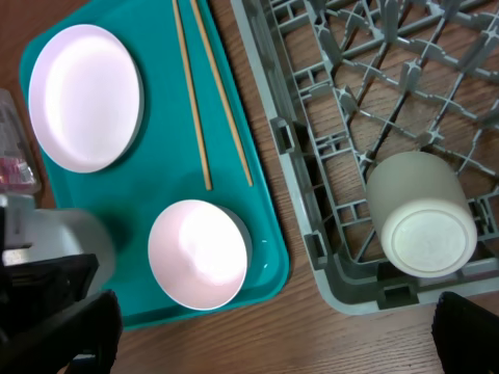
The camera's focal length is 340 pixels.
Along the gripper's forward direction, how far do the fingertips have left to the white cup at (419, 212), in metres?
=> ~0.108 m
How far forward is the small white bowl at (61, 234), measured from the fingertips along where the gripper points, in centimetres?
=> ~21.6 cm
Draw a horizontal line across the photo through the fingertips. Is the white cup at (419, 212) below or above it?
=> above
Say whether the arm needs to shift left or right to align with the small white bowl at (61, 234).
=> left
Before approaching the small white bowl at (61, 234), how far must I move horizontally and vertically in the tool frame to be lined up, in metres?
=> left: 0.219 m, down: 0.115 m
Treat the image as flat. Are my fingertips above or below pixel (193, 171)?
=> below
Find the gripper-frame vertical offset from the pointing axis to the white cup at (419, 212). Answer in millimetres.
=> down: 28 mm
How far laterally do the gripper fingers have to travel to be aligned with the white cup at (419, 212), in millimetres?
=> right: 86 mm
